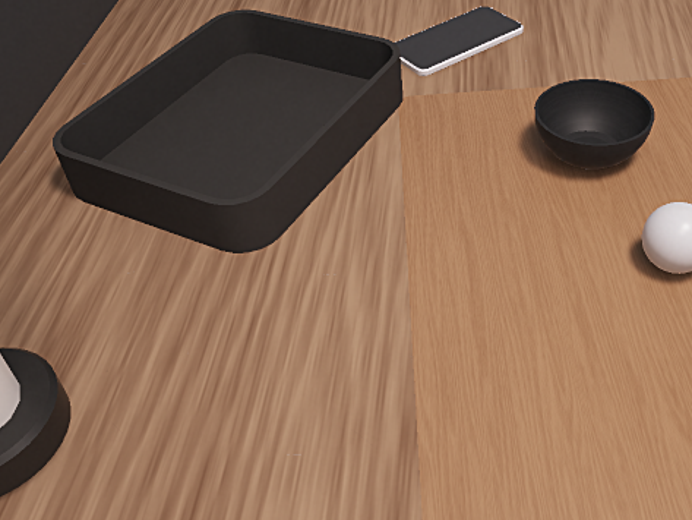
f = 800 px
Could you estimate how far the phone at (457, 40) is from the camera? That's 91.6 cm.
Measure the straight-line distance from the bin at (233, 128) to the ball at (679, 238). My estimate is 45.9 cm.
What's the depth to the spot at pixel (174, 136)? That's 83.7 cm.
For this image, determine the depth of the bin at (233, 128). Looks like 83.8 cm.
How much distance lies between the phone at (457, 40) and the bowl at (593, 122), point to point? About 22.0 cm apart.
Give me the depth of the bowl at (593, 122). I'd say 77.0 cm.
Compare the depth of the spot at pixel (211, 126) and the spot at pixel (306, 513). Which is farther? The spot at pixel (211, 126) is farther.
